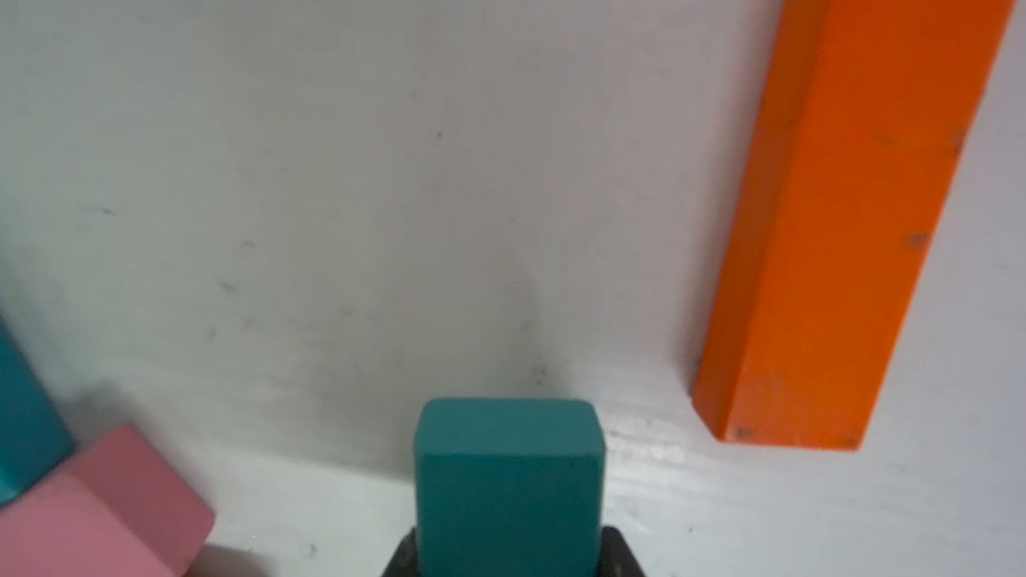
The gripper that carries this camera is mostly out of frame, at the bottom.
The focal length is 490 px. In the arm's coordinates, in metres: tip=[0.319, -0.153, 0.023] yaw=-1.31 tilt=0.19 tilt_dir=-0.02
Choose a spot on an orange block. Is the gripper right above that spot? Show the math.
Orange block: pixel (867, 161)
Where the gripper would land: (514, 552)
Gap right in the image ≈ 0.058 m
Gap up in the image ≈ 0.068 m
Image right, in the arm's axes = (cos(yaw), sin(yaw)) = (cos(-1.31), sin(-1.31)) = (0.258, -0.966)
Image up, in the arm's axes = (-sin(yaw), cos(yaw)) = (0.966, 0.258)
Move = gap right × image right + gap up × image up = 0.058 × (0.258, -0.966) + 0.068 × (0.966, 0.258) = (0.081, -0.038) m
New position = tip + move = (0.319, -0.153) + (0.081, -0.038) = (0.400, -0.191) m
Length of the move = √(0.081² + (-0.038)²) = 0.089 m
Lined up (within 0.02 m)? 0.089 ≥ 0.02, so no
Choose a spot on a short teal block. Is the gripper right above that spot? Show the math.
Short teal block: pixel (506, 511)
Where the gripper would land: (514, 552)
Gap right in the image ≈ -0.003 m
Gap up in the image ≈ 0.021 m
Image right, in the arm's axes = (cos(yaw), sin(yaw)) = (cos(-1.31), sin(-1.31)) = (0.258, -0.966)
Image up, in the arm's axes = (-sin(yaw), cos(yaw)) = (0.966, 0.258)
Move = gap right × image right + gap up × image up = -0.003 × (0.258, -0.966) + 0.021 × (0.966, 0.258) = (0.020, 0.008) m
New position = tip + move = (0.319, -0.153) + (0.020, 0.008) = (0.339, -0.145) m
Length of the move = √(0.020² + 0.008²) = 0.022 m
Lined up (within 0.02 m)? 0.022 ≥ 0.02, so no
